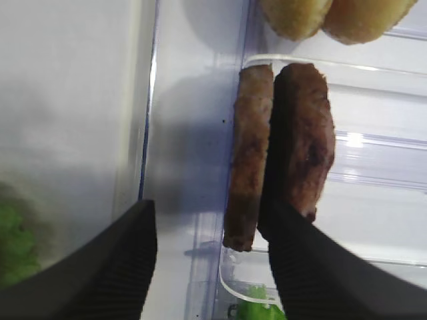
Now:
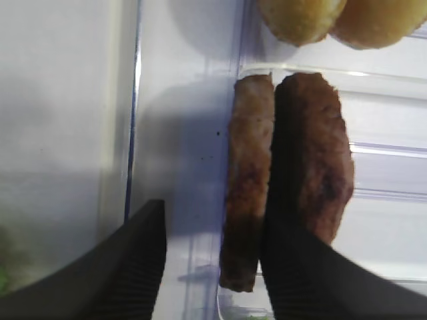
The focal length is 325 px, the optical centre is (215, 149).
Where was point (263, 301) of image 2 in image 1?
[262, 277]
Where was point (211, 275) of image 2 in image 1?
[214, 250]
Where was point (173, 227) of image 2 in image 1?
[181, 205]
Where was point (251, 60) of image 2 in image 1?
[255, 53]
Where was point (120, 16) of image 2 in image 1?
[139, 14]
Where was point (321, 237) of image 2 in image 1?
[307, 198]
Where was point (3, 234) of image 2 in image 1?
[29, 206]
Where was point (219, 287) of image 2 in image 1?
[222, 262]
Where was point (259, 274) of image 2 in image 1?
[259, 251]
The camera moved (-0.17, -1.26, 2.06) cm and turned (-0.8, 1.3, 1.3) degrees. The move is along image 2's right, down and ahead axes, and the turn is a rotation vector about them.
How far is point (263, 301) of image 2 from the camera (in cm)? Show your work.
Match in image 1: (262, 277)
Lens distortion: small
Without the rotation = (262, 277) rotated by (0.8, -1.3, -1.3) degrees = (257, 270)
Parallax in y = 270 - 301 = -31 px
Pixels from centre = 270 - 149 = 121 px
Depth = (focal length * move down - pixels from centre * move ahead) / parallax = (325 * (-1.26) - 121 * 2.06) / (-31) = (-409.5 - 249.26) / (-31) = -658.76 / (-31) = 21.3 cm
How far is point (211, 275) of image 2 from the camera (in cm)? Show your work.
Match in image 1: (214, 250)
Lens distortion: small
Without the rotation = (214, 250) rotated by (0.8, -1.3, -1.3) degrees = (209, 245)
Parallax in y = 245 - 275 = -30 px
Pixels from centre = 245 - 149 = 96 px
Depth = (focal length * move down - pixels from centre * move ahead) / parallax = (325 * (-1.26) - 96 * 2.06) / (-30) = (-409.5 - 197.76) / (-30) = -607.26 / (-30) = 20.2 cm
